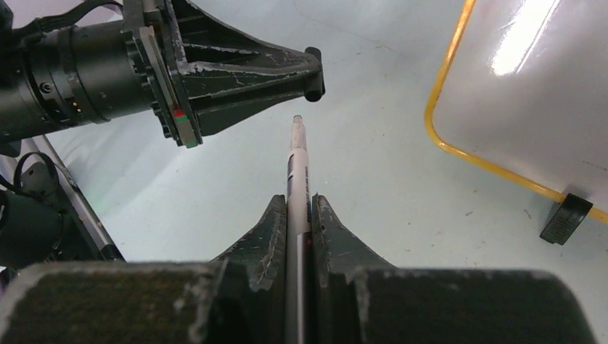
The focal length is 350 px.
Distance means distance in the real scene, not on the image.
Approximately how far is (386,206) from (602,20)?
0.167m

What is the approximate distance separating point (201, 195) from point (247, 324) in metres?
0.284

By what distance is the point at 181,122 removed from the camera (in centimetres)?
20.6

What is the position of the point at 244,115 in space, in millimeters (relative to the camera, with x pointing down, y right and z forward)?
(-35, -38, 219)

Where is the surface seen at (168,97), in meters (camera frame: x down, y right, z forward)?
(-0.042, -0.077, 0.196)

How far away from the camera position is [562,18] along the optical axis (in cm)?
18.8

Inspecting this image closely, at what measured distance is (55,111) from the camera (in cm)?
19.8

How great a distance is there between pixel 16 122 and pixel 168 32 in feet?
0.326

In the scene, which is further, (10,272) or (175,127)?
(10,272)

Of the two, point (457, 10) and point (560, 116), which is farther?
point (457, 10)

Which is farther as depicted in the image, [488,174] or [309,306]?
[488,174]

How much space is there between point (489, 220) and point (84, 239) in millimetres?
354

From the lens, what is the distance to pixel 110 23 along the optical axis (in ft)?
0.659

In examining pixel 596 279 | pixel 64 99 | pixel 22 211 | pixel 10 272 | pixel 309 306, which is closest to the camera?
pixel 309 306

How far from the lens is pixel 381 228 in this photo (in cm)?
26.6

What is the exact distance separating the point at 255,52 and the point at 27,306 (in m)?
0.201

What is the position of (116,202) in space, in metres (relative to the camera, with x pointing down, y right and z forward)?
(0.031, -0.189, 0.351)

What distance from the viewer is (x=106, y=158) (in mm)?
381

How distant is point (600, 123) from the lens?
0.634ft

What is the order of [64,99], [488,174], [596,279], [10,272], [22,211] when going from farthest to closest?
[10,272] → [22,211] → [488,174] → [596,279] → [64,99]

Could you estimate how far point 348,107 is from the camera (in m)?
0.317

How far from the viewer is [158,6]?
0.200m

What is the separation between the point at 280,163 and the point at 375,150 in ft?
0.276
